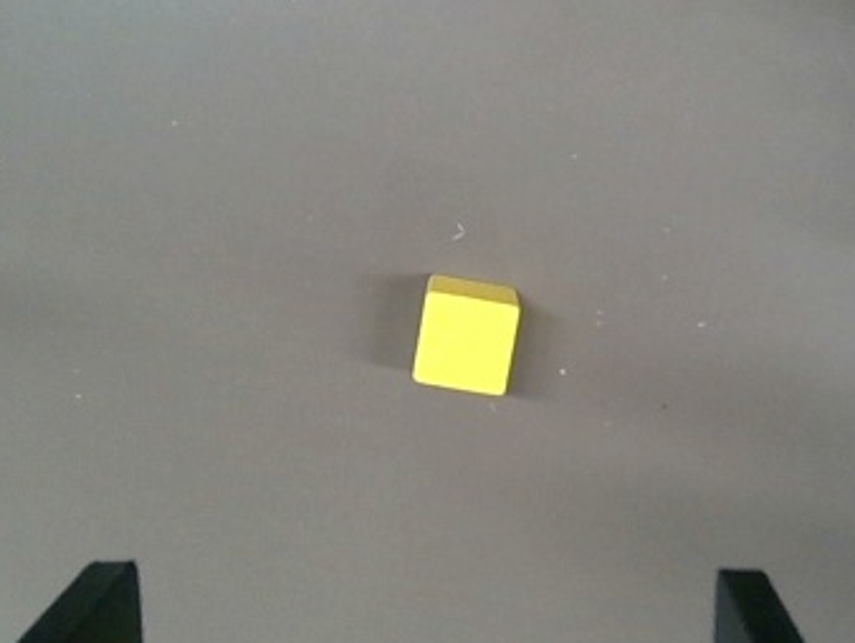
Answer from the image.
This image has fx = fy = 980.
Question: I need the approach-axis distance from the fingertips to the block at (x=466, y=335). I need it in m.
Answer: 0.342

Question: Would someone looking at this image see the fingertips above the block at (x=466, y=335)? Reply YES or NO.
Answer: NO

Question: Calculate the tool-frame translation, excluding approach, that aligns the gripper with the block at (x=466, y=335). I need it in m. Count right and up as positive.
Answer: [-0.004, -0.031]

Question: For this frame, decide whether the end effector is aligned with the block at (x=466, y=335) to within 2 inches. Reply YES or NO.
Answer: YES

